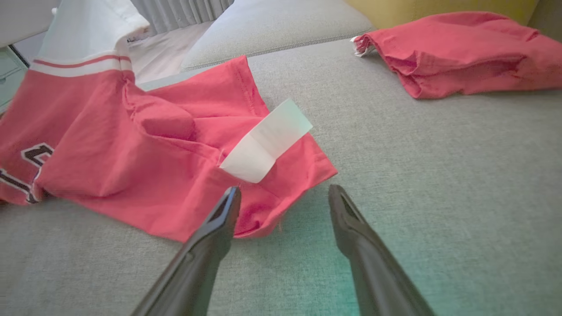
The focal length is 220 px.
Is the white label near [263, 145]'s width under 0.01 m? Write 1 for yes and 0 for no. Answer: 0
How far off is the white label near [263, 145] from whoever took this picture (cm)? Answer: approximately 13.5 cm
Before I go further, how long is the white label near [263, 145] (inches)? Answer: approximately 2.3 in
